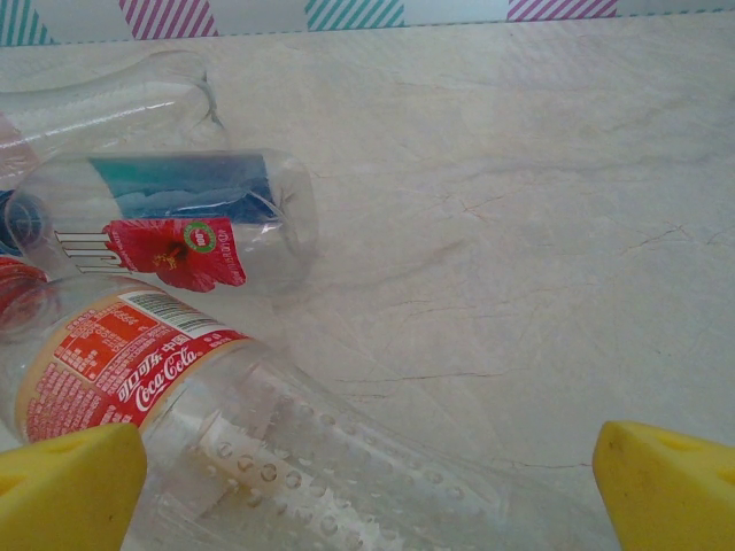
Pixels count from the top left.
Suppose a robot must pull the orange-brown printed label at (113,364), not push it, so it lines up with the image centre. Which side of the orange-brown printed label at (113,364) should the gripper hold, right or left?
right
To separate the orange-brown printed label at (113,364) from the gripper, is it good advice to move the orange-brown printed label at (113,364) toward the camera image's right?
no
Which direction in the camera image, right or left, would you advise sending the gripper so it ends up nearer the red label at (190,253)?
left
